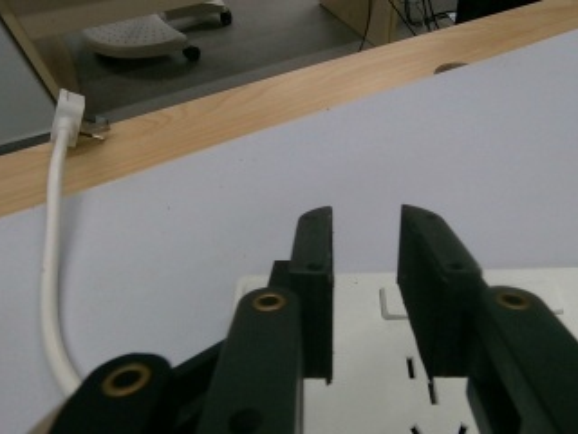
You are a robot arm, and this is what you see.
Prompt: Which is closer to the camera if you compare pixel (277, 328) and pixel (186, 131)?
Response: pixel (277, 328)

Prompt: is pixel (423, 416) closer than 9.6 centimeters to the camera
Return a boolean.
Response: false

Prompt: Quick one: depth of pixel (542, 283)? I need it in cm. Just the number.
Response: 15.6

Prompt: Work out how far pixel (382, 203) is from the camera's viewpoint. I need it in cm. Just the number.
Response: 22.7

